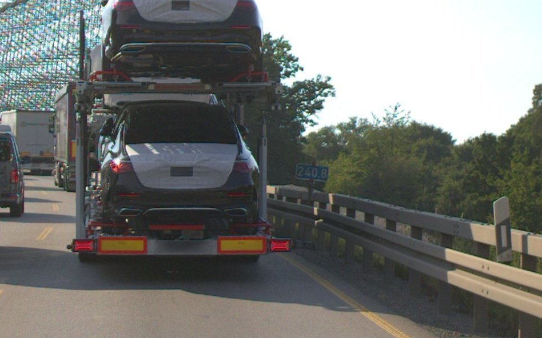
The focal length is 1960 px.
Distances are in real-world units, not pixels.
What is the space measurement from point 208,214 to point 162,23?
7.25ft

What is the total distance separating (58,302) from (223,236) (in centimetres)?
453

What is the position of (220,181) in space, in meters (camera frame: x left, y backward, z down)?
(0.57, -22.09, 0.15)

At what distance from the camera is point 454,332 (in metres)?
17.5

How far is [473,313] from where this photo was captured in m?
20.2

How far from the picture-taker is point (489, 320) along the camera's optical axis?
19664 mm

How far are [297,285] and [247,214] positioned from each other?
104cm

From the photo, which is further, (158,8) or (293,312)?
(158,8)

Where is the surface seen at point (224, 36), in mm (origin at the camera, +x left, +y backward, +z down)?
(521, -22036, -1480)

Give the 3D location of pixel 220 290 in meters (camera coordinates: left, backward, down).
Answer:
(0.57, -21.82, 1.35)

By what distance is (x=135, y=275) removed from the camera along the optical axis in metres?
23.9

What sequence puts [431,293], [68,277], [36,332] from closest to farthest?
[36,332] → [431,293] → [68,277]

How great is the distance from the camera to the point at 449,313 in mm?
20110

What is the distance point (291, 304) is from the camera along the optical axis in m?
20.0

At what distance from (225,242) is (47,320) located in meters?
4.76

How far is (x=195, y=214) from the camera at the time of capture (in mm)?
22049

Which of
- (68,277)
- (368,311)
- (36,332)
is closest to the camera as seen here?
(36,332)

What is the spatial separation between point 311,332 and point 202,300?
3499 mm

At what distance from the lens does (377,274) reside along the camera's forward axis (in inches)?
1001

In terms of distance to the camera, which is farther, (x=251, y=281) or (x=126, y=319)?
(x=251, y=281)

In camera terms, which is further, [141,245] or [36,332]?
[141,245]

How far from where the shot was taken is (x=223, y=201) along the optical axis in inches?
942

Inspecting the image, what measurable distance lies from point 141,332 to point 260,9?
634 centimetres
